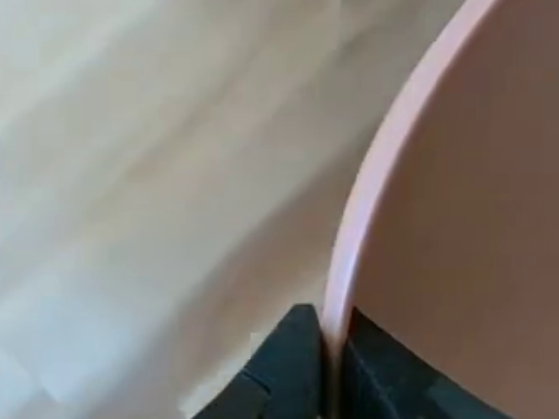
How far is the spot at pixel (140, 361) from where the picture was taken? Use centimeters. Close to 28.9 cm.
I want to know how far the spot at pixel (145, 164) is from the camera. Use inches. The spot at pixel (145, 164) sits about 11.8 in away.
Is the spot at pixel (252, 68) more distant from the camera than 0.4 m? no
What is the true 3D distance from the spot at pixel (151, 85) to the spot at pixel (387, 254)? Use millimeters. Somewhere around 235 mm.
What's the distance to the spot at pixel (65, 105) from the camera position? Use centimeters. The camera is 30.3 cm from the spot at pixel (65, 105).
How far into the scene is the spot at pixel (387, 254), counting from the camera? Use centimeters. 10.3 cm or so.
